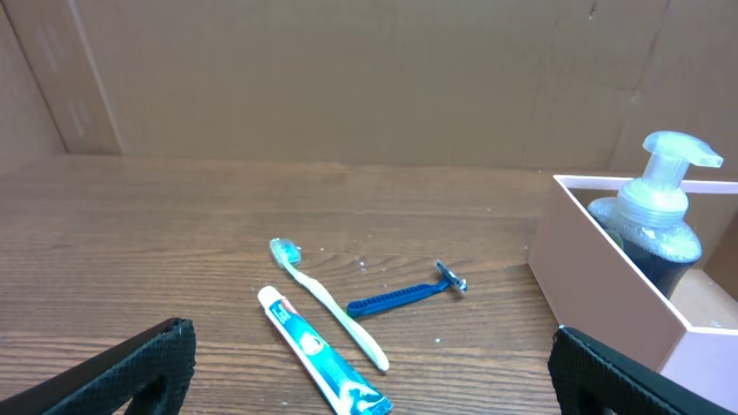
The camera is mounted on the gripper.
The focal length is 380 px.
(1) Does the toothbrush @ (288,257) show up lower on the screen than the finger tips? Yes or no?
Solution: no
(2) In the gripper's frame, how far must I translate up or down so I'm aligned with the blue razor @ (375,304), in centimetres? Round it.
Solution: down by 15
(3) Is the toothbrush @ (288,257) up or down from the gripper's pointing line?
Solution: down
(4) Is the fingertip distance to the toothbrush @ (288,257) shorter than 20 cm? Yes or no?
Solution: no
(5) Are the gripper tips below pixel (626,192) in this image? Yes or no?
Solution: yes
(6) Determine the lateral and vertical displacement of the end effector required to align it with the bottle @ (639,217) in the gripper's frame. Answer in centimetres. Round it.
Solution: right by 19, down by 5
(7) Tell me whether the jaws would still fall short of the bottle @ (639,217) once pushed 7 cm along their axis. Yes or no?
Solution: yes
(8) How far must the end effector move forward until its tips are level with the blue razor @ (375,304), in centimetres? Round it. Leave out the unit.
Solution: 18
